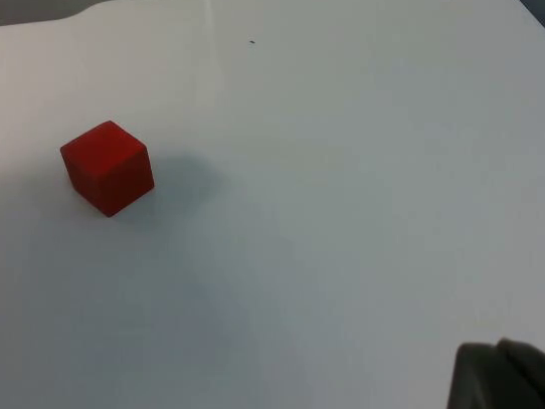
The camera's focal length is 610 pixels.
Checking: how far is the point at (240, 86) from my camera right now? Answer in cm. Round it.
63 centimeters from the camera.
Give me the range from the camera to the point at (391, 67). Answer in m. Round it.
Estimated at 0.65 meters.
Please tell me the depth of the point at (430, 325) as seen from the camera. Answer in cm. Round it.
It's about 44 centimeters away.
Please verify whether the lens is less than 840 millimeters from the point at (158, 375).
yes
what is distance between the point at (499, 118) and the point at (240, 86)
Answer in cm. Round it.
approx 25 centimeters
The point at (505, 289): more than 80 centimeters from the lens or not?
no
